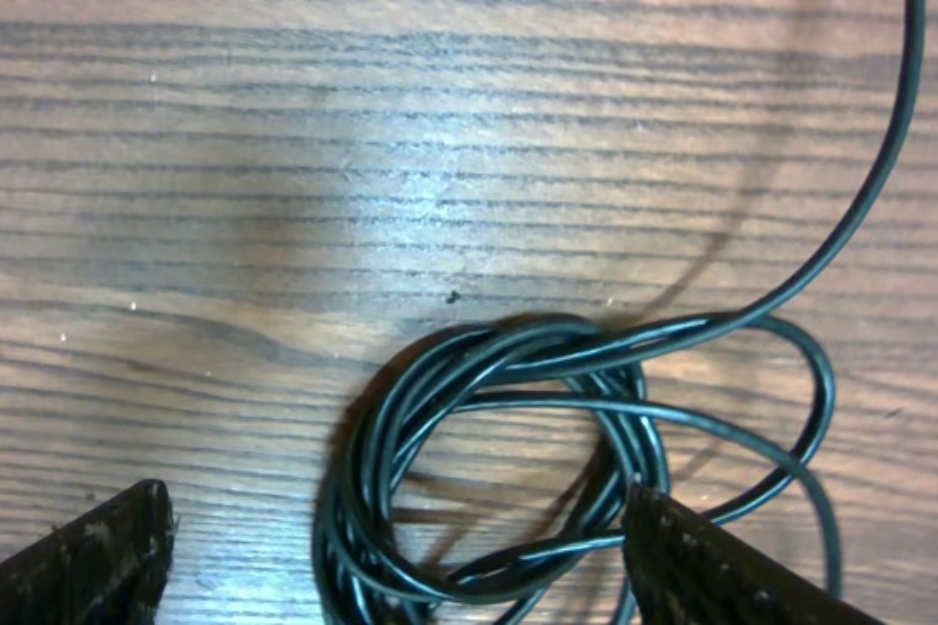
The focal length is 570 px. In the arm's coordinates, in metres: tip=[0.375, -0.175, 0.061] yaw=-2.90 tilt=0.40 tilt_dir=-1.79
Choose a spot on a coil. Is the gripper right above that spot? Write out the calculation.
Coil: at (509, 452)
Going straight down, the gripper lands at: (360, 411)
Offset right in the picture: about 0.047 m
Offset up in the picture: about -0.016 m
Picture right, in the arm's axes = (cos(yaw), sin(yaw)) = (cos(-2.90), sin(-2.90)) = (-0.971, -0.239)
Picture up, in the arm's axes = (-sin(yaw), cos(yaw)) = (0.239, -0.971)
Move = offset right * picture right + offset up * picture up = 0.047 * (-0.971, -0.239) + (-0.016) * (0.239, -0.971) = (-0.049, 0.004) m
Target = tip + move = (0.375, -0.175) + (-0.049, 0.004) = (0.326, -0.171) m
Length of the move = sqrt((-0.049)^2 + 0.004^2) = 0.049 m
Lined up (within 0.02 m)? 0.049 >= 0.02, so no
